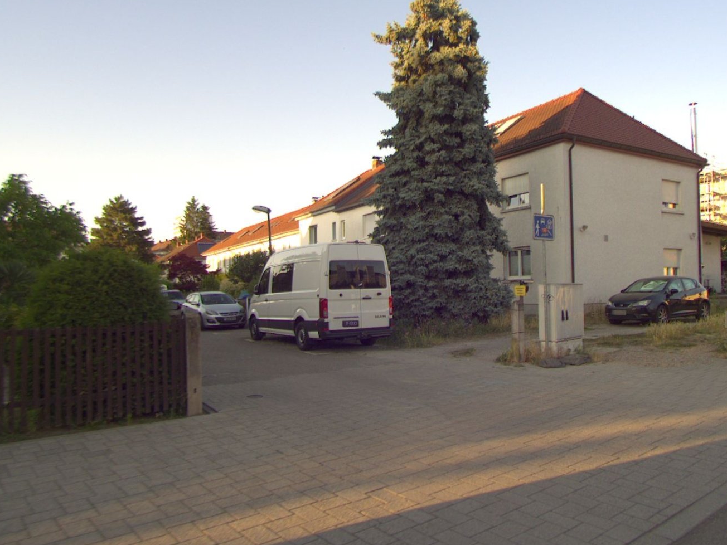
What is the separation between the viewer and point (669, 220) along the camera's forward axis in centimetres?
2138

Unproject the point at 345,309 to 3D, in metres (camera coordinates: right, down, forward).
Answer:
(-0.41, 0.82, 12.79)

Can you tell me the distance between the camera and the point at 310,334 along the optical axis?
13101mm

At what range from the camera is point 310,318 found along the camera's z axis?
13.2 m

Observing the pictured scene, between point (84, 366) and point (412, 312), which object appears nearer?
point (84, 366)

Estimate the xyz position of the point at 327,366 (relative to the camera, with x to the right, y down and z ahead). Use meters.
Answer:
(-0.67, 1.71, 10.41)

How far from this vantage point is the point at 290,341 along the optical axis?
1558 cm

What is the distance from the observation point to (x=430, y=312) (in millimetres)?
15509

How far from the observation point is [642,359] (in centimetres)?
1023

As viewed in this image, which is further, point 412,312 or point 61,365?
point 412,312

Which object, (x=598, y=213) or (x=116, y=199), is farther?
(x=116, y=199)

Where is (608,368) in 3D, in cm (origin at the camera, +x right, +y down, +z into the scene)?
(422, 159, 937)

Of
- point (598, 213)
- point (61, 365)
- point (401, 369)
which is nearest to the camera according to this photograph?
point (61, 365)

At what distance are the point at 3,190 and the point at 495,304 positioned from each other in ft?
57.3

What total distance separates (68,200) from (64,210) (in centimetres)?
84

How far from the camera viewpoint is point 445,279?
16070 mm

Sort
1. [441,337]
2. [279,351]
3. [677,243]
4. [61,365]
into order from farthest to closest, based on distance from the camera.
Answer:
1. [677,243]
2. [441,337]
3. [279,351]
4. [61,365]

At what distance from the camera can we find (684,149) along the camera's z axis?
21982 mm

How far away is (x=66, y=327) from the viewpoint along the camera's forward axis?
5.87 meters

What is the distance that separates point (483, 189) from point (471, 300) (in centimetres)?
318

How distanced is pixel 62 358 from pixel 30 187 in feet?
61.7

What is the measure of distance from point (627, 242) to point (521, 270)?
3.95 m

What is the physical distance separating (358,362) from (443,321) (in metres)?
4.95
